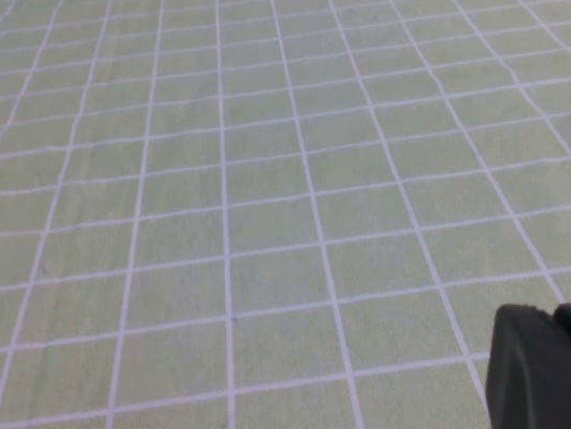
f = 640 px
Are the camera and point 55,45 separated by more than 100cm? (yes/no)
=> no
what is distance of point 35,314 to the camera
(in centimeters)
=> approx. 33.1cm
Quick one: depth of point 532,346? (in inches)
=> approx. 3.9in
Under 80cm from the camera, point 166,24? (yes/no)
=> yes
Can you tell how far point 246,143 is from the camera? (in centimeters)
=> approx. 43.2cm
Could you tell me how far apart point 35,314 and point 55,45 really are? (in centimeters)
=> approx. 33.9cm
